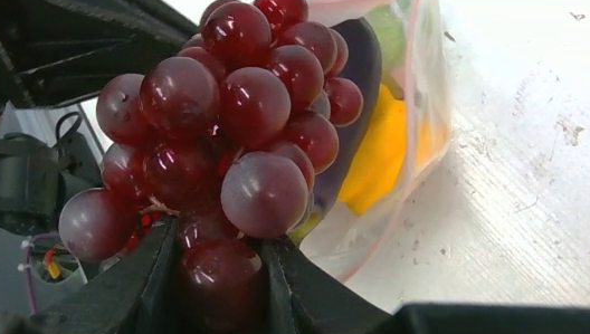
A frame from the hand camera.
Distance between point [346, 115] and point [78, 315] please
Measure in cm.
12.7
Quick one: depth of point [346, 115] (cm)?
17.8
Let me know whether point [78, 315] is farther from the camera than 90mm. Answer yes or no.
no
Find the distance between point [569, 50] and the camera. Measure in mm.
403
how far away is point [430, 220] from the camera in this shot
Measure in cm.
40.5
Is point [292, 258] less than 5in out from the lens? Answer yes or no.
yes
